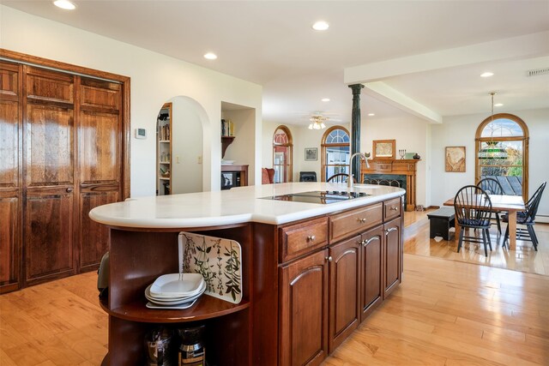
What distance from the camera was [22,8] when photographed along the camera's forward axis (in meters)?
2.81

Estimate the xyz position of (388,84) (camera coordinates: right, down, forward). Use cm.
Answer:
(178, -155, 520)

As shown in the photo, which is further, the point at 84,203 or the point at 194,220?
the point at 84,203

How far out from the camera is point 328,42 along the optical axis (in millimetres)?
3529

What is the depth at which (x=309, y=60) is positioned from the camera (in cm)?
412

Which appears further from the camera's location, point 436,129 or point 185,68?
point 436,129

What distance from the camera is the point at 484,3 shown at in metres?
2.70

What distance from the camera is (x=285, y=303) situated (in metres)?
1.41

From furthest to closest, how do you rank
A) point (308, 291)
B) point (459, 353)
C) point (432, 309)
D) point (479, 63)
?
1. point (479, 63)
2. point (432, 309)
3. point (459, 353)
4. point (308, 291)

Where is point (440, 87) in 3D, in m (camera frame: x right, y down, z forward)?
(2.65, -1.54, 5.29)

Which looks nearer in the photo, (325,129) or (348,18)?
(348,18)

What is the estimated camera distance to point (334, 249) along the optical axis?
1.77m

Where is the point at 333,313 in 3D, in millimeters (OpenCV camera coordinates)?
(317, 703, 1785)

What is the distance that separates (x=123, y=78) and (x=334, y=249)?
9.97 ft

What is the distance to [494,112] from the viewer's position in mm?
7570

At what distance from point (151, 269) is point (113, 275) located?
19cm

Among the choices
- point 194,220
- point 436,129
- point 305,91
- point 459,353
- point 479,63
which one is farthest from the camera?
point 436,129

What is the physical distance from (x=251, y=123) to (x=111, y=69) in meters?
2.31

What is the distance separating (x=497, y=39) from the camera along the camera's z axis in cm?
345

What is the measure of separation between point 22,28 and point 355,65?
11.7 ft

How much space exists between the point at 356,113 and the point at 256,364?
12.9ft

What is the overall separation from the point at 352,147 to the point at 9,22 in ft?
13.1

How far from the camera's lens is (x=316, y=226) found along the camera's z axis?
1616 millimetres
